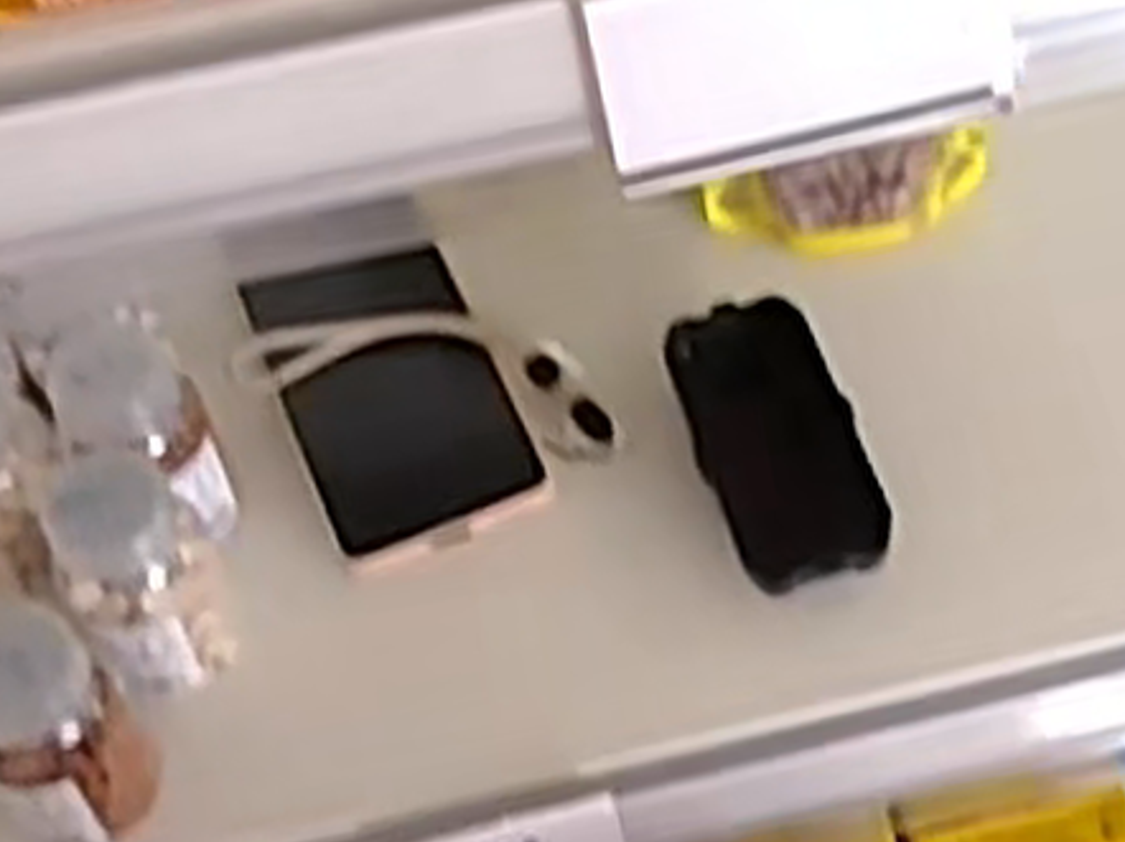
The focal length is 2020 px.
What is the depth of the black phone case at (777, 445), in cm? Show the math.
Edges: (718, 303), (826, 581)
Actual size ≈ 10.0 cm
Size in the image = √((826 − 718)² + (581 − 303)²) = 298 px
Distance from the camera = focal length × actual size ÷ size in the image = 2020 × 10.0 ÷ 298 = 67.8 cm
